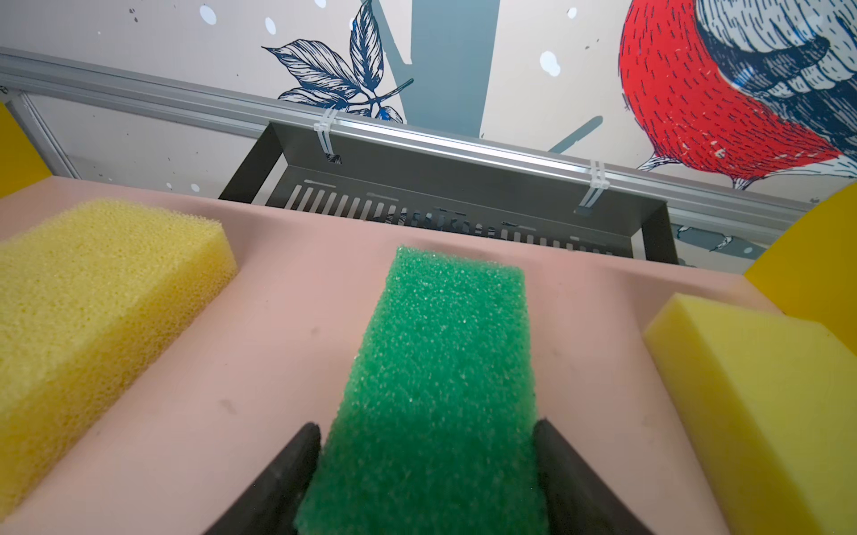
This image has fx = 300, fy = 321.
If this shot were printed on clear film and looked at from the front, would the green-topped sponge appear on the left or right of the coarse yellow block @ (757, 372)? Left.
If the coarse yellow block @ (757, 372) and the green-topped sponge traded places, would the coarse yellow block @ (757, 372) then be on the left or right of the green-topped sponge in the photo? Left.
